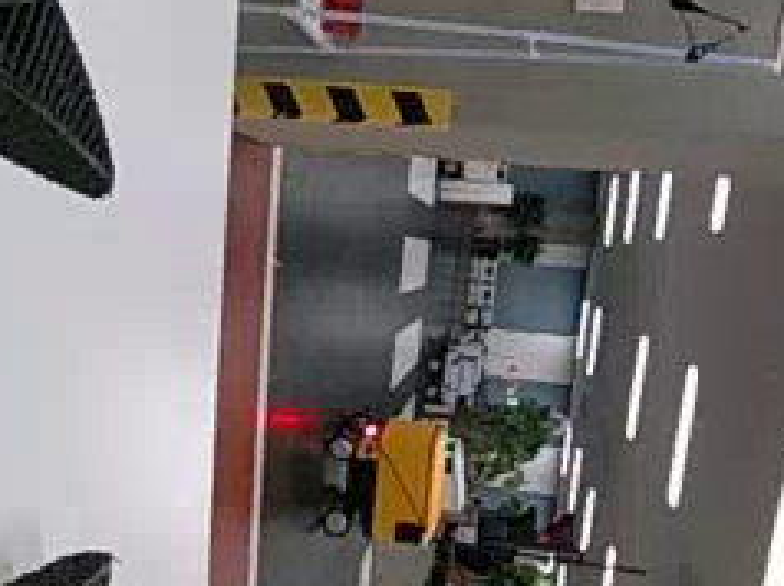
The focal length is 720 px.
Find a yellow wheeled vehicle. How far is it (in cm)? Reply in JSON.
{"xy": [393, 475], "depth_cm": 440.5}
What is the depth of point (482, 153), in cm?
252.3
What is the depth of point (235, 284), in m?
2.888
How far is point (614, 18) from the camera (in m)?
1.863
